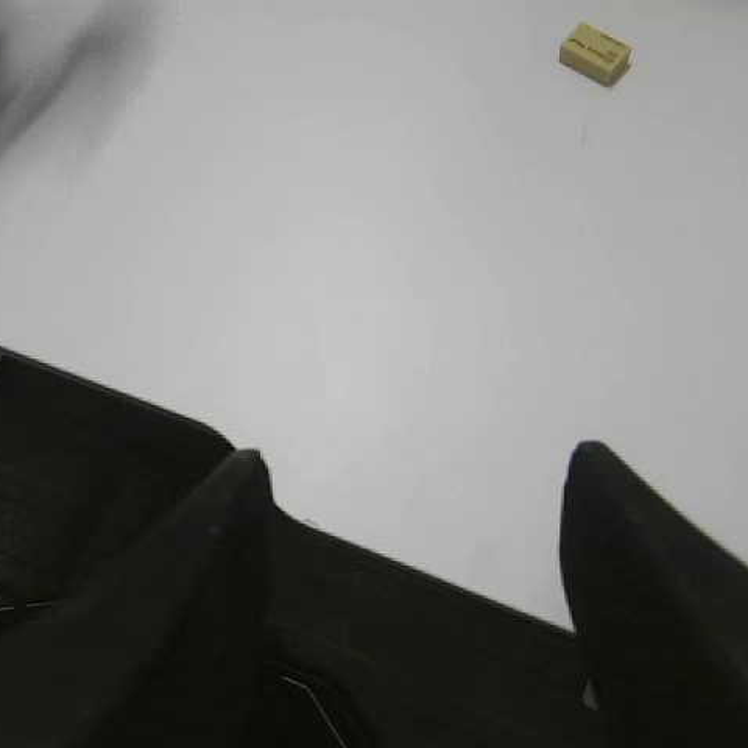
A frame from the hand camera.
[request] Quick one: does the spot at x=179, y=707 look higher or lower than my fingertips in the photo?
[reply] lower
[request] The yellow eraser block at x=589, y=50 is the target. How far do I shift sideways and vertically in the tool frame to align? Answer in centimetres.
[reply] 9.3 cm to the right; 4.8 cm up
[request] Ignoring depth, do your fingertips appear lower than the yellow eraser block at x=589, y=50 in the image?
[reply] yes
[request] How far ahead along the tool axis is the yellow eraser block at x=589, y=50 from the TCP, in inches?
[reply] 12.7 in
